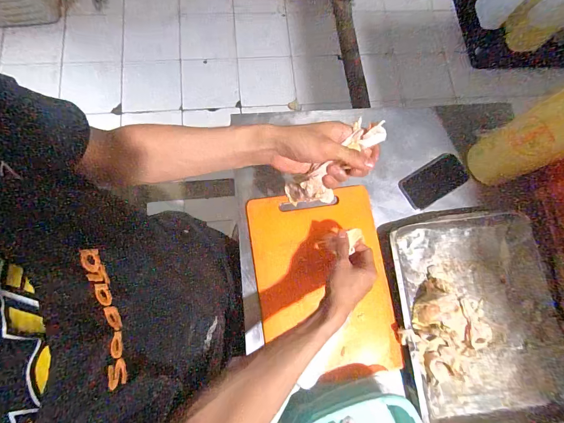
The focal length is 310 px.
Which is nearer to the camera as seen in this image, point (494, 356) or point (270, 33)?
point (494, 356)

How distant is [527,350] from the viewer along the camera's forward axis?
574 mm

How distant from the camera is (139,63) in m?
1.737

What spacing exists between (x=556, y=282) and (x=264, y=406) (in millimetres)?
608

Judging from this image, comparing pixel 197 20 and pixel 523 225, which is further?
pixel 197 20

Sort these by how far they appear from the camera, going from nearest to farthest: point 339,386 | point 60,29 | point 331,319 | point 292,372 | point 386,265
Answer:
point 292,372 < point 331,319 < point 339,386 < point 386,265 < point 60,29

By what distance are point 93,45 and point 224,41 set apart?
699 mm

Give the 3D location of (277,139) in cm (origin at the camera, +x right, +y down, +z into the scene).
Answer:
(-0.5, -8.9, 37.7)

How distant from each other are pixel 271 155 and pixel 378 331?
39.7cm

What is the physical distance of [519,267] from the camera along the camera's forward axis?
606 mm

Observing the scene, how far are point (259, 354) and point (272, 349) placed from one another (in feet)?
0.059

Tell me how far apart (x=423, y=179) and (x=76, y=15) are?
6.117 ft

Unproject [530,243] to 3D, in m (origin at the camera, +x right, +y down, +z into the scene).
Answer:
(0.492, 0.063, 0.605)

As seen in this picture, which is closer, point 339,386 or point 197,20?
point 339,386

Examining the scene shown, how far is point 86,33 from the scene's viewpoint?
1.619m

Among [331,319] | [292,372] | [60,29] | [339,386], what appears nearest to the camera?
[292,372]

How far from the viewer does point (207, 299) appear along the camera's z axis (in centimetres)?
46.3

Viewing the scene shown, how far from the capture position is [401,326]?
555mm

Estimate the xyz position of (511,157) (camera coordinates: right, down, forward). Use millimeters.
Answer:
(445, -105, 593)

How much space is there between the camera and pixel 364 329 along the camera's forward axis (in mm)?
575

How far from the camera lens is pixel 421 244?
0.611 meters

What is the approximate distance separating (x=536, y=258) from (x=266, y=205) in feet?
1.776

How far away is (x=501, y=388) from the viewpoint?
55.7 cm
